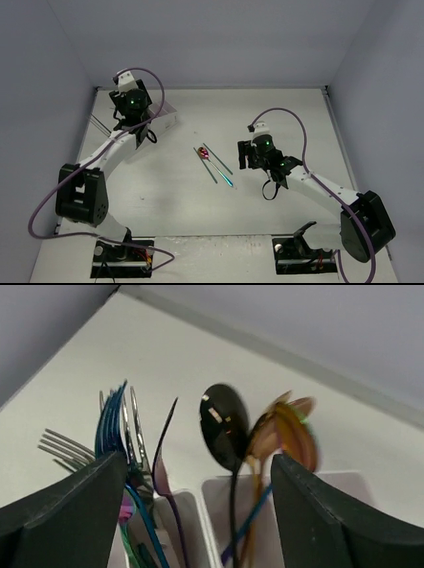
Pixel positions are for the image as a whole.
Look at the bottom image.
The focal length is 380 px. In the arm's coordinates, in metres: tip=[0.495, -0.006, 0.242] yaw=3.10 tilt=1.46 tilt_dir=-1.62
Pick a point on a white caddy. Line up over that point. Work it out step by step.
White caddy: pixel (214, 550)
Spot straight below the gripper: (183, 541)
Error right in the image: about 0.017 m
Error up in the image: about -0.014 m
Image right, in the arm's axes = (cos(yaw), sin(yaw)) = (cos(3.10), sin(3.10)) = (-0.999, 0.042)
Image up, in the arm's axes = (-sin(yaw), cos(yaw)) = (-0.042, -0.999)
Move = error right * image right + error up * image up = 0.017 * (-0.999, 0.042) + (-0.014) * (-0.042, -0.999) = (-0.016, 0.015) m
Target = tip + move = (0.495, -0.006) + (-0.016, 0.015) = (0.479, 0.009) m
Distance to move = sqrt((-0.016)^2 + 0.015^2) = 0.022 m
Lined up before the move (within 0.02 m)? 0.022 >= 0.02, so no
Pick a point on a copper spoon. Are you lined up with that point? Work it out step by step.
Copper spoon: pixel (289, 427)
Spot straight below the gripper: (183, 541)
Error right in the image: about 0.051 m
Error up in the image: about 0.039 m
Image right, in the arm's axes = (cos(yaw), sin(yaw)) = (cos(3.10), sin(3.10)) = (-0.999, 0.042)
Image up, in the arm's axes = (-sin(yaw), cos(yaw)) = (-0.042, -0.999)
Move = error right * image right + error up * image up = 0.051 * (-0.999, 0.042) + 0.039 * (-0.042, -0.999) = (-0.053, -0.037) m
Target = tip + move = (0.495, -0.006) + (-0.053, -0.037) = (0.442, -0.043) m
Distance to move = sqrt((-0.053)^2 + (-0.037)^2) = 0.065 m
Lined up (within 0.02 m)? 0.065 >= 0.02, so no
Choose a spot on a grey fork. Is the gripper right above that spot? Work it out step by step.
Grey fork: pixel (63, 446)
Spot straight below the gripper: (183, 541)
Error right in the image: about -0.125 m
Error up in the image: about 0.119 m
Image right, in the arm's axes = (cos(yaw), sin(yaw)) = (cos(3.10), sin(3.10)) = (-0.999, 0.042)
Image up, in the arm's axes = (-sin(yaw), cos(yaw)) = (-0.042, -0.999)
Move = error right * image right + error up * image up = -0.125 * (-0.999, 0.042) + 0.119 * (-0.042, -0.999) = (0.120, -0.124) m
Target = tip + move = (0.495, -0.006) + (0.120, -0.124) = (0.615, -0.130) m
Distance to move = sqrt(0.120^2 + (-0.124)^2) = 0.173 m
Lined up (within 0.02 m)? 0.173 >= 0.02, so no
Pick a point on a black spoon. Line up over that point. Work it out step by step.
Black spoon: pixel (225, 427)
Spot straight below the gripper: (183, 541)
Error right in the image: about 0.018 m
Error up in the image: about 0.045 m
Image right, in the arm's axes = (cos(yaw), sin(yaw)) = (cos(3.10), sin(3.10)) = (-0.999, 0.042)
Image up, in the arm's axes = (-sin(yaw), cos(yaw)) = (-0.042, -0.999)
Move = error right * image right + error up * image up = 0.018 * (-0.999, 0.042) + 0.045 * (-0.042, -0.999) = (-0.020, -0.044) m
Target = tip + move = (0.495, -0.006) + (-0.020, -0.044) = (0.475, -0.050) m
Distance to move = sqrt((-0.020)^2 + (-0.044)^2) = 0.048 m
Lined up before the move (within 0.02 m)? 0.048 >= 0.02, so no
